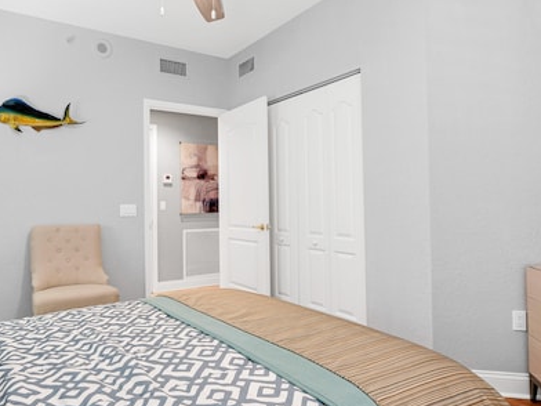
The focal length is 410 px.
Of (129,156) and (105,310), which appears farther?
(129,156)

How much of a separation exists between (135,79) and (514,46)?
2906 millimetres

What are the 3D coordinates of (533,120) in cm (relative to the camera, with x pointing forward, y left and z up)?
(247, -148, 47)

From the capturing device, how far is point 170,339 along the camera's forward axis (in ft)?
4.75

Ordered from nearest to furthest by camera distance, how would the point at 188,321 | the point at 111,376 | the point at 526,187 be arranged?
the point at 111,376 < the point at 188,321 < the point at 526,187

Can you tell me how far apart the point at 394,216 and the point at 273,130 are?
153 centimetres

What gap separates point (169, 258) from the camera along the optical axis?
529 centimetres

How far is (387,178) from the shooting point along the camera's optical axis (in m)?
2.79

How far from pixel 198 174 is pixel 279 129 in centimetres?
211

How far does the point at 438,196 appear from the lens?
8.29 feet

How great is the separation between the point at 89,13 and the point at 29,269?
83.4 inches

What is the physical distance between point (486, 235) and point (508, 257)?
0.55 feet

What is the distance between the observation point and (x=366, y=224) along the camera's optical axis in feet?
9.60

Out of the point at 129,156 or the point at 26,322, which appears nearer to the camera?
the point at 26,322

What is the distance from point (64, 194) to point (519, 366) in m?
3.40

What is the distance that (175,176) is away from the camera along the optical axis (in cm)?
537

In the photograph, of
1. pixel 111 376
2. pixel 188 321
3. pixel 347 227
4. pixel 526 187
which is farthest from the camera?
pixel 347 227

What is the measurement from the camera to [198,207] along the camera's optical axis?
5524 millimetres

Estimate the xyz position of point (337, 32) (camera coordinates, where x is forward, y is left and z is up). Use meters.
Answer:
(3.12, -0.49, 1.28)

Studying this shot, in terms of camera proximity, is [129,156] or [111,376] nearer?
[111,376]

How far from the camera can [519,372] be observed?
2.49m

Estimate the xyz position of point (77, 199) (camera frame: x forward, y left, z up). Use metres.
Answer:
(3.33, 1.64, 0.03)

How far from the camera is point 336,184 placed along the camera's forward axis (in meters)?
3.19
